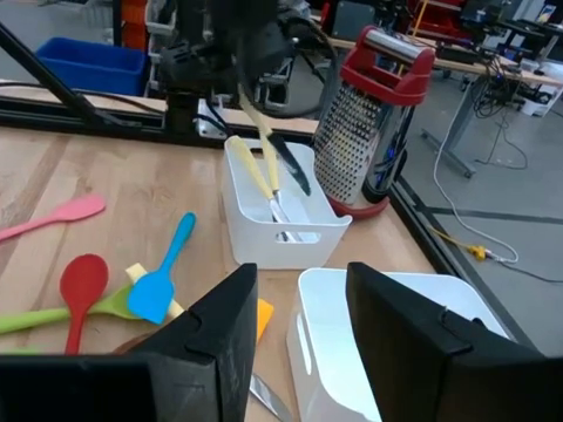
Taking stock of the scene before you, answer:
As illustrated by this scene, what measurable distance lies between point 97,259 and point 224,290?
34.7 cm

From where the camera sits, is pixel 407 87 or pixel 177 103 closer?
pixel 407 87

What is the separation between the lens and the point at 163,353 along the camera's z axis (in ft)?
0.186

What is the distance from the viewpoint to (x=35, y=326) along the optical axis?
1.109 feet

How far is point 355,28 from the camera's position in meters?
2.128

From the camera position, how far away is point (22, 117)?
23.28 inches

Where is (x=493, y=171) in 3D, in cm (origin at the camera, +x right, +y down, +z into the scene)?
(182.2, -33.8, 333.6)

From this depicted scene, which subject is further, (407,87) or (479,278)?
(479,278)

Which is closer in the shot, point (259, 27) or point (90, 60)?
point (259, 27)

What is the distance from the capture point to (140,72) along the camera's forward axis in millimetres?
2119

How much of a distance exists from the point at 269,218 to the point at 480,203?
105.24 inches

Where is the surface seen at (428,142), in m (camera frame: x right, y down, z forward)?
(1.349, -0.630, 3.543)

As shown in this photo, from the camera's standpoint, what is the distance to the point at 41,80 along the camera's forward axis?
0.560 m

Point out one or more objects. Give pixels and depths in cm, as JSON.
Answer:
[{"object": "small white tray", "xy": [280, 205], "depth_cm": 52.4}, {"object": "grater", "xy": [371, 117], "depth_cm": 53.3}]

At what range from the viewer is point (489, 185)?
3.069 metres

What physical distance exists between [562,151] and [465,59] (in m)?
2.459

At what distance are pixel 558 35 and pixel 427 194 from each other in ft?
12.208

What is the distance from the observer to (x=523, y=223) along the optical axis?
8.808 ft
